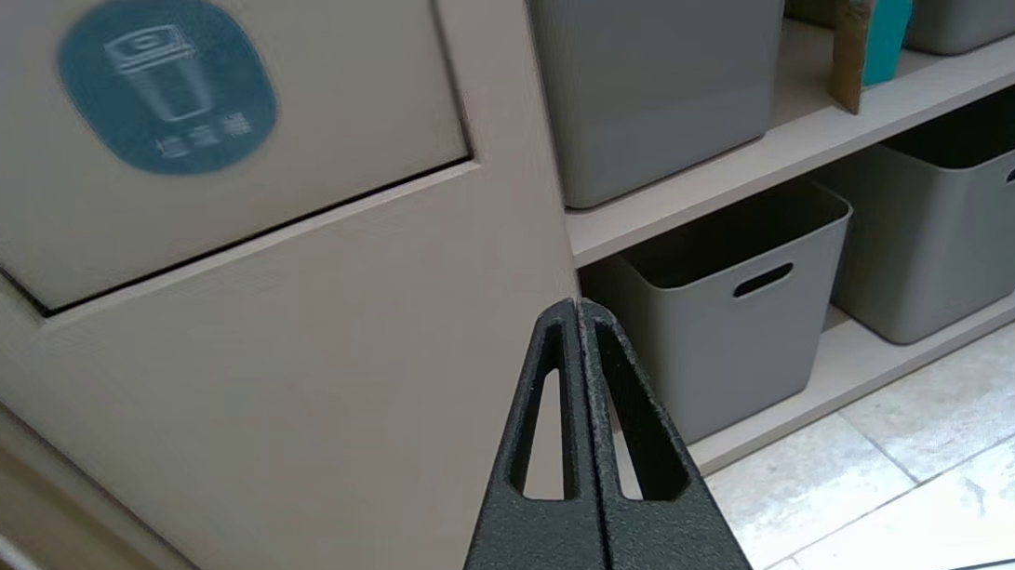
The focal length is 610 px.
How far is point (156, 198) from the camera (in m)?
0.374
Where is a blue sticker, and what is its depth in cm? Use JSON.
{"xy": [168, 86], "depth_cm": 33.8}
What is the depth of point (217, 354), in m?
0.442
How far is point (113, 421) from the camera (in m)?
0.447
